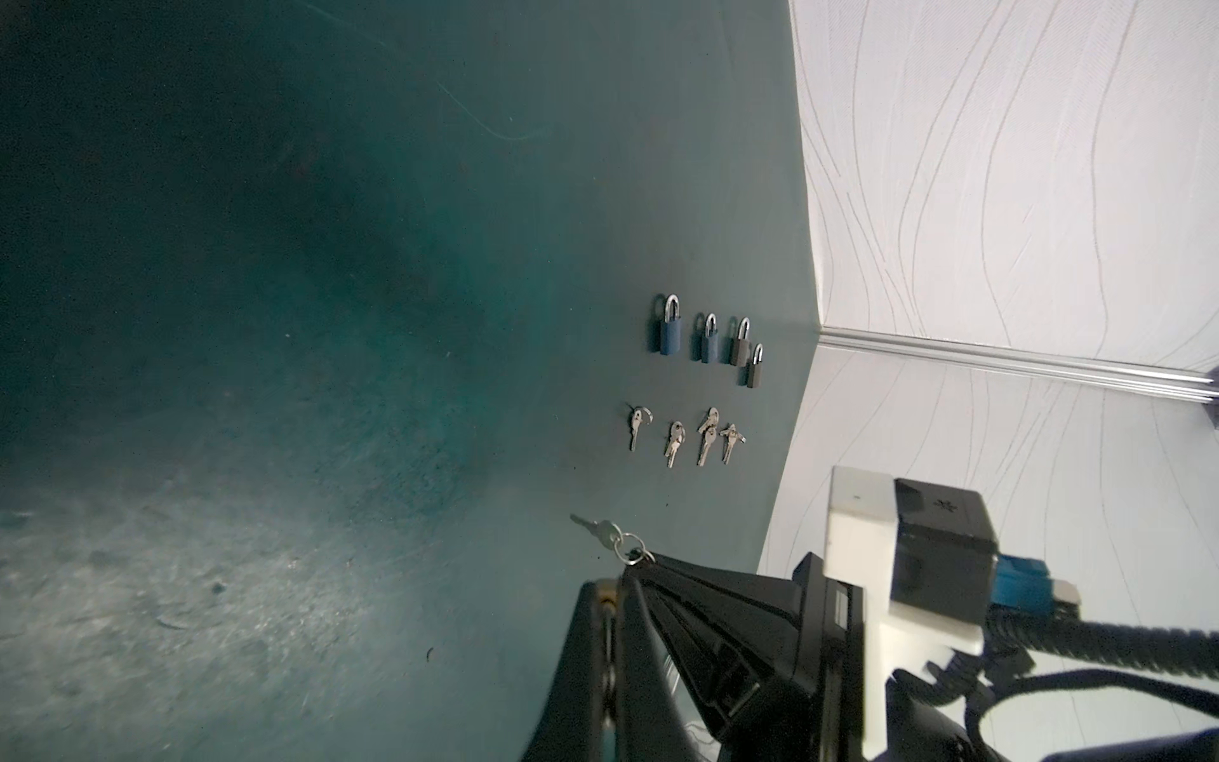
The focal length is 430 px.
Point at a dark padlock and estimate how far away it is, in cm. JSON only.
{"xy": [708, 324], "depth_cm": 39.4}
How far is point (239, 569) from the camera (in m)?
0.135
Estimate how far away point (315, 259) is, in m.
0.138
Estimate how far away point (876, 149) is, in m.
0.555
